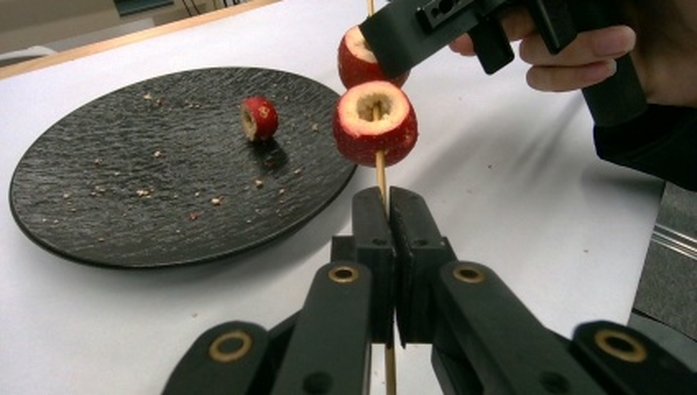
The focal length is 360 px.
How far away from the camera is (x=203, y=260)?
6.42 inches

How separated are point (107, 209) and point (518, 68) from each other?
386mm

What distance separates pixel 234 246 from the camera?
6.68 inches

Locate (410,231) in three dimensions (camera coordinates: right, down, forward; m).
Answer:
(0.015, 0.008, 0.084)

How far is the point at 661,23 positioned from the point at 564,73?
53 mm

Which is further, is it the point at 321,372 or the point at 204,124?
the point at 204,124

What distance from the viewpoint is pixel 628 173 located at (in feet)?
0.813

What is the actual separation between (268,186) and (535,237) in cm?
15.9

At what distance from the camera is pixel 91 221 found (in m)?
0.186

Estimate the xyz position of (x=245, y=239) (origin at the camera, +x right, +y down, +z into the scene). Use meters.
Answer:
(-0.050, 0.021, 0.175)

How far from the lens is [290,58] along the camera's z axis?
0.384m

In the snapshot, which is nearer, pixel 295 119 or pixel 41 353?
pixel 41 353

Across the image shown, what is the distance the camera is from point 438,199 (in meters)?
0.227

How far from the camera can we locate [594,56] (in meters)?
0.178

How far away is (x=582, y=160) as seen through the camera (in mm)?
259

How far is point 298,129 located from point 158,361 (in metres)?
0.168

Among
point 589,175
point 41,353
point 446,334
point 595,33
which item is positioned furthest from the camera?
point 589,175

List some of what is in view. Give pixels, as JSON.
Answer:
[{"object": "wooden skewer", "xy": [380, 168]}]
